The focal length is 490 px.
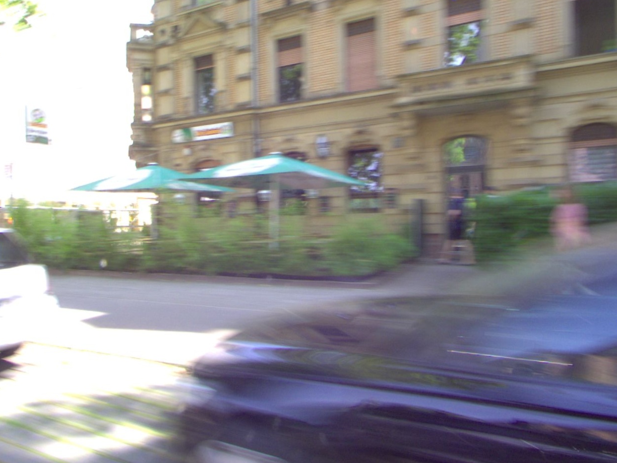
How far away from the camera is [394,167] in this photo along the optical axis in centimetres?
1519

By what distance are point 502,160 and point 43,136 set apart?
13.4 meters

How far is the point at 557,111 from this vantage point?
1345 cm

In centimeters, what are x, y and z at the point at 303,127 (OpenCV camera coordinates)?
(-19, -331, 1631)

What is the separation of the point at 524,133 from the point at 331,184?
527 cm

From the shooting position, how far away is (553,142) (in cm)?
1355

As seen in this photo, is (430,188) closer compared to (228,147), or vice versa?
(430,188)

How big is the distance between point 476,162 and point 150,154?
11.9m

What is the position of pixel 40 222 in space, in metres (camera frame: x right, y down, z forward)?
(-8.00, -0.27, 13.73)

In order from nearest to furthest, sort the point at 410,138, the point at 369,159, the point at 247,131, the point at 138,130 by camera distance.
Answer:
1. the point at 410,138
2. the point at 247,131
3. the point at 138,130
4. the point at 369,159

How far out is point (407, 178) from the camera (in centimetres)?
1498

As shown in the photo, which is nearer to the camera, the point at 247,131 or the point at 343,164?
the point at 343,164

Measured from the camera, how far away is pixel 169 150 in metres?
18.5

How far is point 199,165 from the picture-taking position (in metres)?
18.4

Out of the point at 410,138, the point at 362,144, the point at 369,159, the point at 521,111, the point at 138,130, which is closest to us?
the point at 521,111

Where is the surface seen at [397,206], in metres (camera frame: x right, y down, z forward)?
(2.64, -0.74, 15.09)

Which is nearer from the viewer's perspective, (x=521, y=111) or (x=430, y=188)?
(x=521, y=111)

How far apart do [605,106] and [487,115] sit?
8.80 feet

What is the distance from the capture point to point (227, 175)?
12.3 m

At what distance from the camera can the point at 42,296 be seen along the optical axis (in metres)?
4.86

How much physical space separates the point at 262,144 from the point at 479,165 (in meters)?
7.01

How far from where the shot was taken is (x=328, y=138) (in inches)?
629

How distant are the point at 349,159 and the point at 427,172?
2712mm
